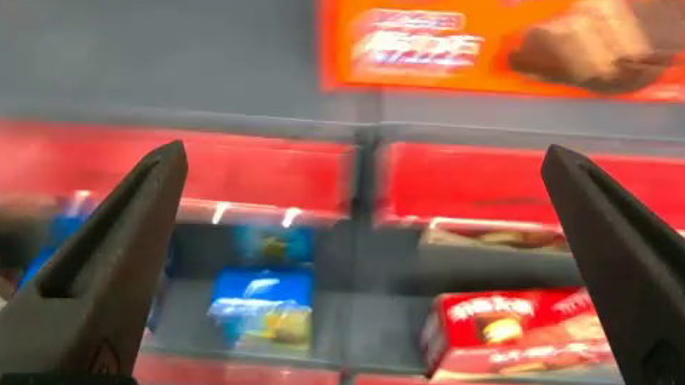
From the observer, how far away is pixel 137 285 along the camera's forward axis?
3.57 inches

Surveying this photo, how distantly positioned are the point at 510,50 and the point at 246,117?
0.412 ft

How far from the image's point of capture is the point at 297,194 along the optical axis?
22.9cm

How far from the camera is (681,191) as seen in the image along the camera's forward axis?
0.217m

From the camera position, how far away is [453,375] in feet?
1.717

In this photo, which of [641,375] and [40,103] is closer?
[641,375]

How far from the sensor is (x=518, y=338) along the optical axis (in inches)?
18.37

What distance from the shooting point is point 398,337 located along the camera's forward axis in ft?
1.865

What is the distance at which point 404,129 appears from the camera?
0.217 metres

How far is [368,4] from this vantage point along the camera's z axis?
19.2 cm

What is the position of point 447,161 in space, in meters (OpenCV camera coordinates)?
(0.048, -0.014, 0.214)

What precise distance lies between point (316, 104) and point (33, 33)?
0.562 ft

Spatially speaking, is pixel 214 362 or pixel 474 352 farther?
pixel 214 362

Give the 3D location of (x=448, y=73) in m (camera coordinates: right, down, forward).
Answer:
(0.051, -0.057, 0.221)

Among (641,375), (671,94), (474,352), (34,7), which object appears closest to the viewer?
(641,375)

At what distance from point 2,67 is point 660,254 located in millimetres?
294

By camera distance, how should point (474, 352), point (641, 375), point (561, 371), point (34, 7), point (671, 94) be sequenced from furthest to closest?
point (561, 371)
point (474, 352)
point (34, 7)
point (671, 94)
point (641, 375)

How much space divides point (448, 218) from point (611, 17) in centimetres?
11.2

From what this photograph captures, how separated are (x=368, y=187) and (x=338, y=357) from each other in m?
0.375

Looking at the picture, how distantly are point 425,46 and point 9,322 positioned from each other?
0.610 feet

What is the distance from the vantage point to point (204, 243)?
2.037 ft

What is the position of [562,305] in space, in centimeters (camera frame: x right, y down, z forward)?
(22.3, 11.5, 48.0)

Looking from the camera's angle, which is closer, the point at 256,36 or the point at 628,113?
the point at 628,113
